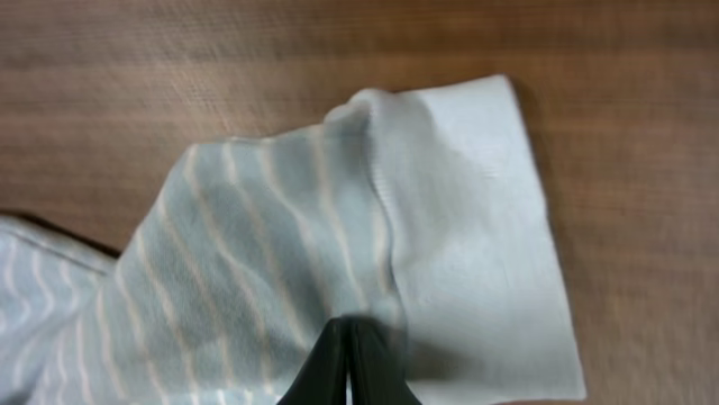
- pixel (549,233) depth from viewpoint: 7.8 cm.
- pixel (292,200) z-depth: 9.0 cm.
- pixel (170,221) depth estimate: 10.0 cm.
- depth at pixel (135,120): 10.1 cm.
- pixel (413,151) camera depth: 8.0 cm.
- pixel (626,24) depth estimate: 6.9 cm.
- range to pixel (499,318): 8.5 cm.
